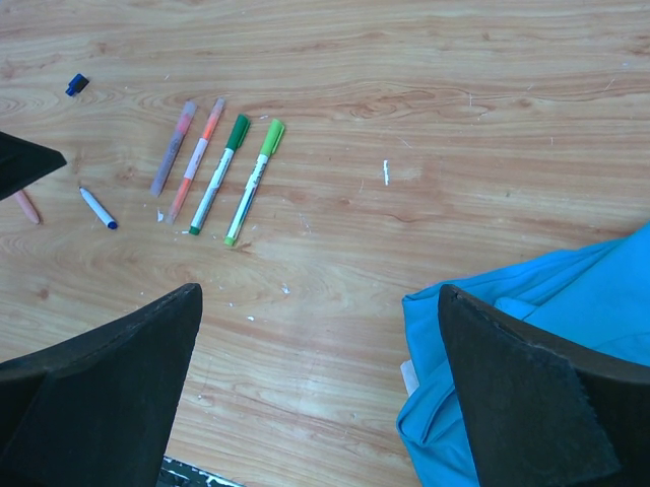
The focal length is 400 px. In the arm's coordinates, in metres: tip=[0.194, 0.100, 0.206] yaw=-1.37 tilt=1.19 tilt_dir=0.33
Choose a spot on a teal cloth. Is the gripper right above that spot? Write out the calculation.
Teal cloth: at (587, 294)
Where the gripper would land: (382, 332)
Error right in the image ≈ 0.142 m
Error up in the image ≈ 0.018 m
Image right, in the arm's axes = (cos(yaw), sin(yaw)) = (cos(-1.37), sin(-1.37)) = (0.199, -0.980)
Image up, in the arm's axes = (-sin(yaw), cos(yaw)) = (0.980, 0.199)
Move = error right × image right + error up × image up = 0.142 × (0.199, -0.980) + 0.018 × (0.980, 0.199) = (0.046, -0.136) m
Goal = tip + move = (0.194, 0.100) + (0.046, -0.136) = (0.240, -0.036) m
Distance to move = √(0.046² + (-0.136)²) = 0.144 m
Lined up (within 0.02 m)? 0.144 ≥ 0.02, so no
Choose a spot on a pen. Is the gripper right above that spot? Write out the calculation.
Pen: at (276, 129)
Where the gripper would land: (382, 332)
Error right in the image ≈ -0.101 m
Error up in the image ≈ 0.209 m
Image right, in the arm's axes = (cos(yaw), sin(yaw)) = (cos(-1.37), sin(-1.37)) = (0.199, -0.980)
Image up, in the arm's axes = (-sin(yaw), cos(yaw)) = (0.980, 0.199)
Move = error right × image right + error up × image up = -0.101 × (0.199, -0.980) + 0.209 × (0.980, 0.199) = (0.185, 0.141) m
Goal = tip + move = (0.194, 0.100) + (0.185, 0.141) = (0.379, 0.241) m
Distance to move = √(0.185² + 0.141²) = 0.233 m
Lined up (within 0.02 m)? 0.233 ≥ 0.02, so no
